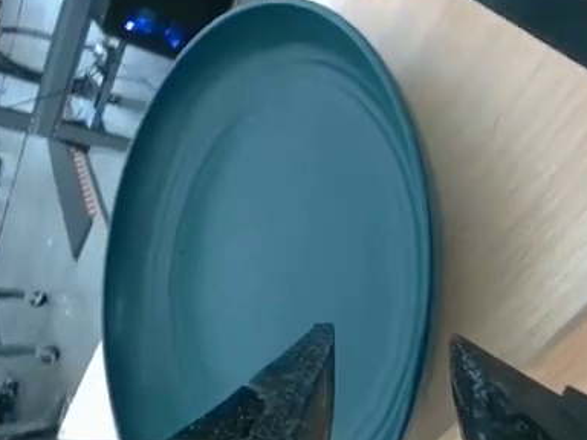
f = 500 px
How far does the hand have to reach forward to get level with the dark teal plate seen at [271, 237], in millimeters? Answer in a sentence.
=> Along the gripper's pointing direction, the dark teal plate seen at [271, 237] lies ahead of the fingertips by 92 mm.
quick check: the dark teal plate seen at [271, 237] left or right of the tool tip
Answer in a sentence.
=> Compared with the jaws, the dark teal plate seen at [271, 237] is off to the left.
